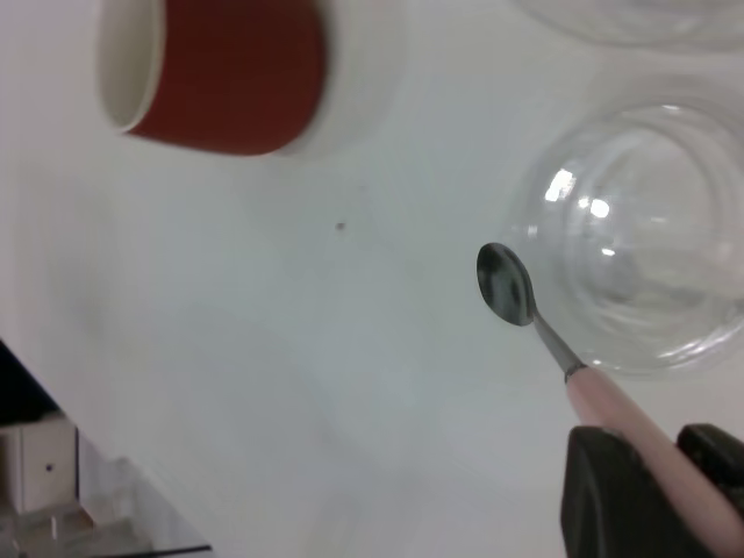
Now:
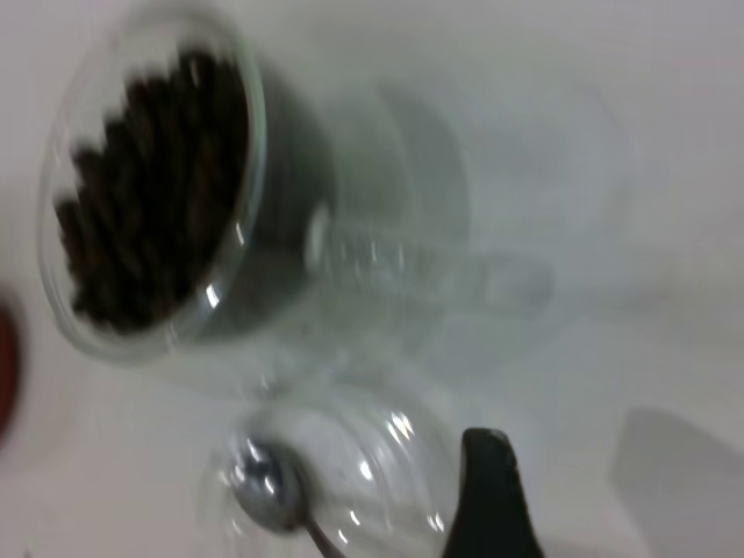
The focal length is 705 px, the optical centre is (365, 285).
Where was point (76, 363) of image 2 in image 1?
[380, 57]
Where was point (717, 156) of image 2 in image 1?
out of view
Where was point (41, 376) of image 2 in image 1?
[343, 73]
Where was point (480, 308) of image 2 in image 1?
out of view
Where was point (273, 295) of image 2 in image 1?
out of view
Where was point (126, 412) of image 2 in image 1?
[437, 102]
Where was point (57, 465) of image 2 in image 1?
[365, 156]
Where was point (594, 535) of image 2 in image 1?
out of view
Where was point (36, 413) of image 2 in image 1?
[340, 109]
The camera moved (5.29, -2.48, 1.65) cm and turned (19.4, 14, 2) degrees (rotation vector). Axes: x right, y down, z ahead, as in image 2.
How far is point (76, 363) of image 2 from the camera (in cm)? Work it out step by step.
Same point in image 1: (380, 57)
Lens distortion: small
Corrected for the turn = (380, 57) rotated by (-19.4, -14, -2) degrees = (203, 304)
Shift in x = 203 - 76 = 127 px
Pixels from centre = 203 - 365 = -162 px
Depth = (focal length × move right - pixels from centre × move ahead) / shift = (705 × 5.29 - (-162) × 1.65) / 127 = (3729.45 - (-267.3)) / 127 = 3996.75 / 127 = 31.5 cm
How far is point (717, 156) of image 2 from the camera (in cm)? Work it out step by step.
Same point in image 1: out of view, so can't triangulate
Estimated depth ≈ 17.7 cm
